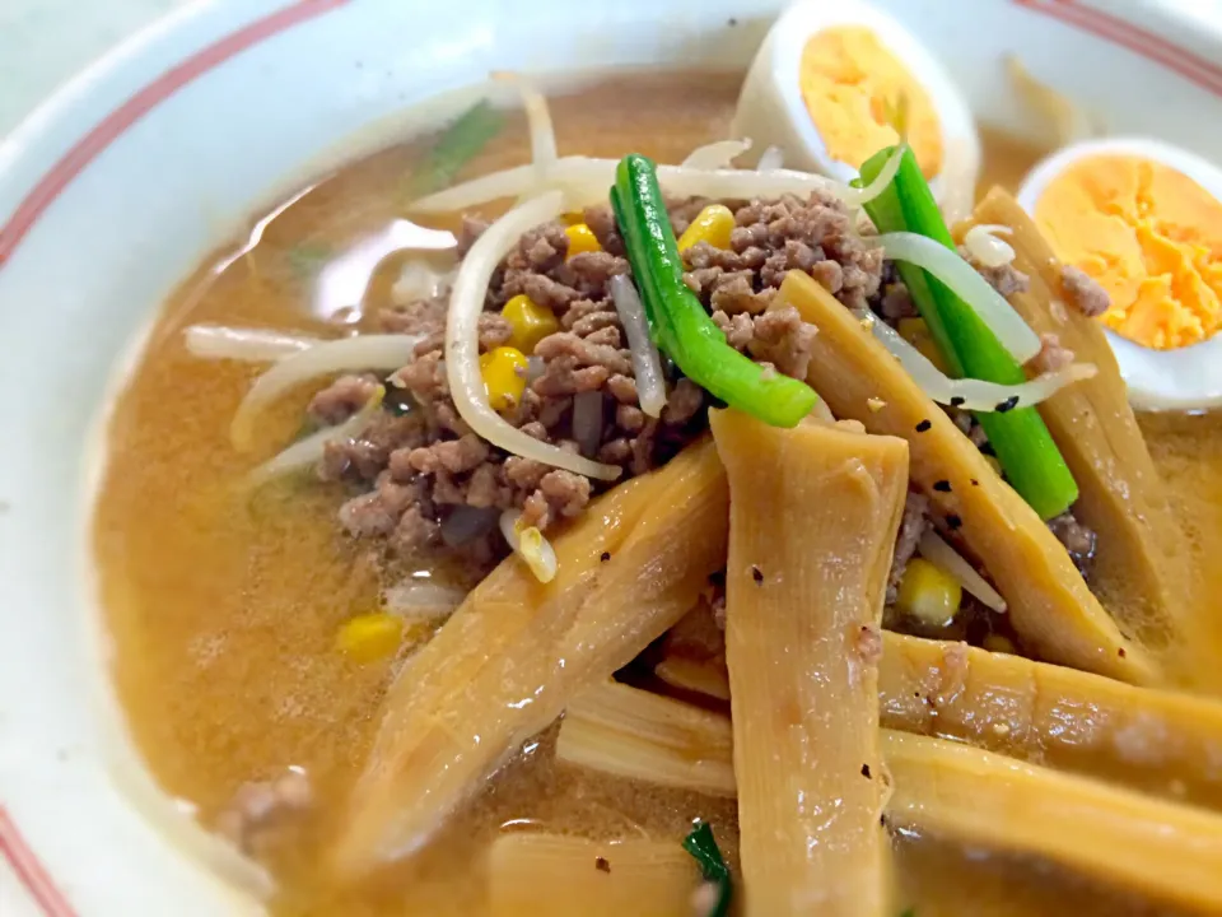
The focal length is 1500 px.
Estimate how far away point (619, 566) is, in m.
0.184
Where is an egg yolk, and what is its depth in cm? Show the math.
Location: (864, 98)
Edge pixels: (808, 41), (938, 171)
Apparent size = √((938 - 808)² + (171 - 41)²) = 184 px
Real size ≈ 3.1 cm
Distance from the camera = focal length · real size / apparent size = 1500 · 3.1 / 184 = 25.3 cm
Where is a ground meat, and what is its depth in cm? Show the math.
Location: (581, 363)
Edge pixels: (341, 511), (850, 226)
Apparent size = √((850 - 341)² + (511 - 226)²) = 583 px
Real size ≈ 7.8 cm
Distance from the camera = focal length · real size / apparent size = 1500 · 7.8 / 583 = 20.1 cm
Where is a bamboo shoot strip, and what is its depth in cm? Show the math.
Location: (1101, 445)
Edge pixels: (998, 189), (1170, 639)
Apparent size = √((1170 - 998)² + (639 - 189)²) = 482 px
Real size ≈ 6.6 cm
Distance from the camera = focal length · real size / apparent size = 1500 · 6.6 / 482 = 20.5 cm
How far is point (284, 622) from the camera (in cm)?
20.4
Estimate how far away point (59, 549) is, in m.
0.205
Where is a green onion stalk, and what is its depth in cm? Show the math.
Location: (970, 344)
Edge pixels: (876, 153), (1057, 515)
Apparent size = √((1057 - 876)² + (515 - 153)²) = 405 px
Real size ≈ 5.4 cm
Distance from the camera = focal length · real size / apparent size = 1500 · 5.4 / 405 = 20.0 cm
